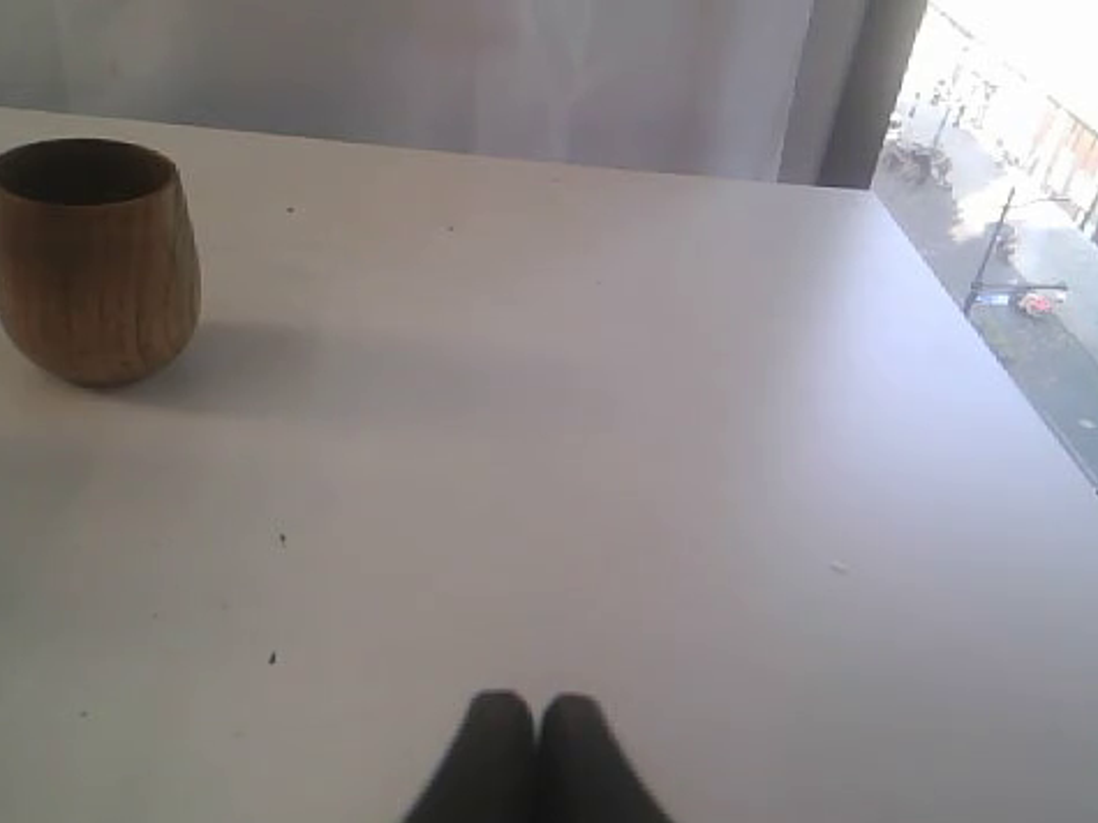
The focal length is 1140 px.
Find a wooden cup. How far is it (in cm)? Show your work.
Location: (91, 260)
Edges: (93, 139), (93, 387)
Apparent size = 387 - 139 = 248 px
Physical size ≈ 9.8 cm
Depth = focal length * physical size / apparent size = 1140 * 9.8 / 248 = 45.0 cm
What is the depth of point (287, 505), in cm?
41.1
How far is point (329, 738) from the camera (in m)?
0.325
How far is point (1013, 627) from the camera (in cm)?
39.7
